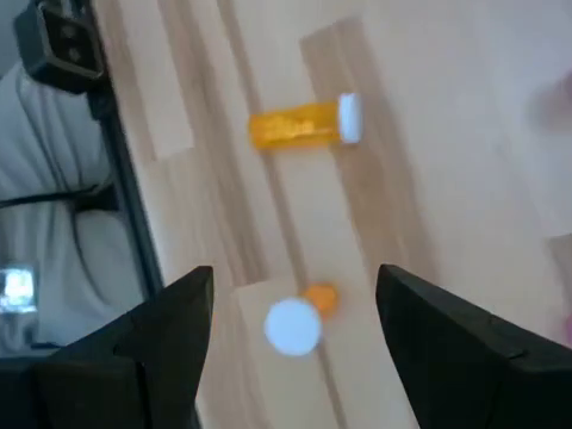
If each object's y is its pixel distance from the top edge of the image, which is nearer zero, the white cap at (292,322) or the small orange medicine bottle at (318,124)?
the small orange medicine bottle

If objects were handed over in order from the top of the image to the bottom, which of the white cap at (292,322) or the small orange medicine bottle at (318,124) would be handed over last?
the white cap

